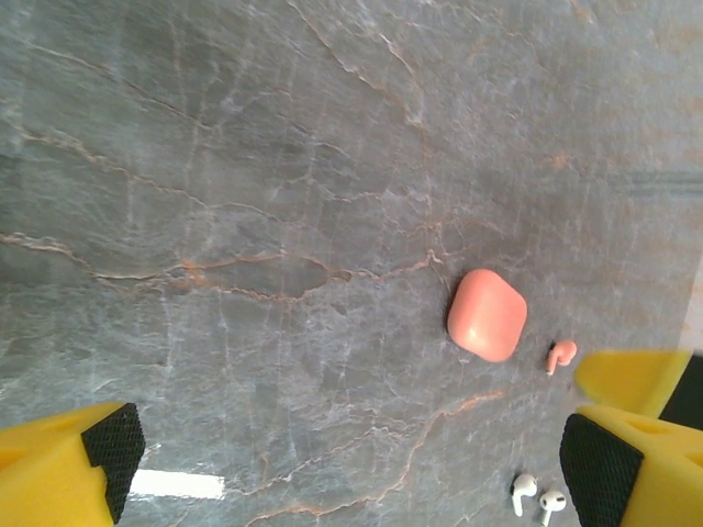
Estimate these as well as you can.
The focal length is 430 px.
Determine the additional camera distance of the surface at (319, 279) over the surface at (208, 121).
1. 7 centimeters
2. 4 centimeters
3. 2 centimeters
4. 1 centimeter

2

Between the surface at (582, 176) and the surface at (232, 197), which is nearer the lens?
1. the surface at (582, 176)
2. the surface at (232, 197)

2

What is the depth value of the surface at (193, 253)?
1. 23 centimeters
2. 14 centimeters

2

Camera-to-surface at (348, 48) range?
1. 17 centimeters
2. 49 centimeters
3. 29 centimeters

1

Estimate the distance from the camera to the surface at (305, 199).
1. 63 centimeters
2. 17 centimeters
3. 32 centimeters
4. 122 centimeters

2

